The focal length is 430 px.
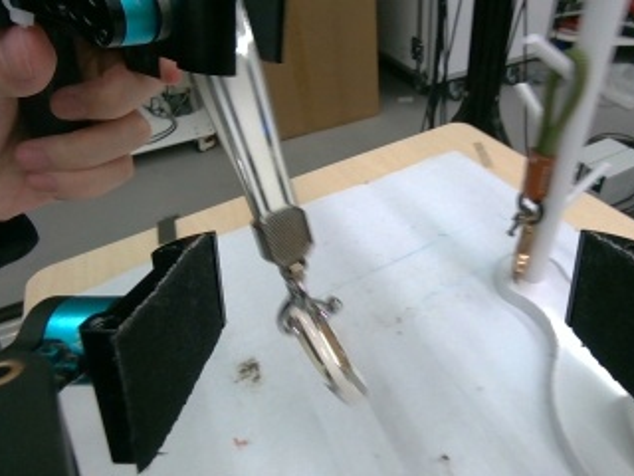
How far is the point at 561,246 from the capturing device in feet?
1.290

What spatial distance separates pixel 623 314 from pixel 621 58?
9.443 ft

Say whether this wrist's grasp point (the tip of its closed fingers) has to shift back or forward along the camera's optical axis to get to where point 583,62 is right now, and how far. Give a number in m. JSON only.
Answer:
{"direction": "forward", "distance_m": 0.115}

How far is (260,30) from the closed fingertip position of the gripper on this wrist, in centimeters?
7.8

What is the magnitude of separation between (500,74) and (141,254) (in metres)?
1.127

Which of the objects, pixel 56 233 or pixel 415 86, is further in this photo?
pixel 415 86

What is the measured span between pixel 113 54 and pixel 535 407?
31.7cm

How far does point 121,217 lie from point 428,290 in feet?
5.026

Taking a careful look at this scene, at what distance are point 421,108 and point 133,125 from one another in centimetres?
201.7

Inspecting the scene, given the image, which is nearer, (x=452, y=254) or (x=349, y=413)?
(x=349, y=413)

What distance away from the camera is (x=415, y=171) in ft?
1.707

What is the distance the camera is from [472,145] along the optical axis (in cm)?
58.1

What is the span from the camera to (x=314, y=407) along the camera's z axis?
1.018 ft

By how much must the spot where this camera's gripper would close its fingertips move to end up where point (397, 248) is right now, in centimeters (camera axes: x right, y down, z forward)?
(6.2, 0.4, 31.1)

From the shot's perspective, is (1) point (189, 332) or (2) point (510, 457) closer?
(1) point (189, 332)

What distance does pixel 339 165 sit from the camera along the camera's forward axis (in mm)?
584

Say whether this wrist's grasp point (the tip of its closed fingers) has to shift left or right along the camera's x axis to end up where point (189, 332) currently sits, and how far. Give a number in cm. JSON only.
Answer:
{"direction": "left", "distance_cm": 4.3}

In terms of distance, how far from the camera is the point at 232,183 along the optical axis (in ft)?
5.706

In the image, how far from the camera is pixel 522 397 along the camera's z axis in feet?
0.959

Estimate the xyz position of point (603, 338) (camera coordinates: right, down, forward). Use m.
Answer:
(0.060, 0.021, 0.085)

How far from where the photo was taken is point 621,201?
1338 millimetres

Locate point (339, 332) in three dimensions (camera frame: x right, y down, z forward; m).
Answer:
(0.020, 0.078, 0.358)

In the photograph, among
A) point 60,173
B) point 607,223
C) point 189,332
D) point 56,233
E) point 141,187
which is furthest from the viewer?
point 141,187

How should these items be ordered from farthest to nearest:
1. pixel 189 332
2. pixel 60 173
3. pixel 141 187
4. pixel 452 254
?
pixel 141 187 → pixel 452 254 → pixel 60 173 → pixel 189 332

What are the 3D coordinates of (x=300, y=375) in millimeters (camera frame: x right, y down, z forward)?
(-12, 105, 331)

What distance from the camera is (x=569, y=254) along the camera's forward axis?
15.13 inches

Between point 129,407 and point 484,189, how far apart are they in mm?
469
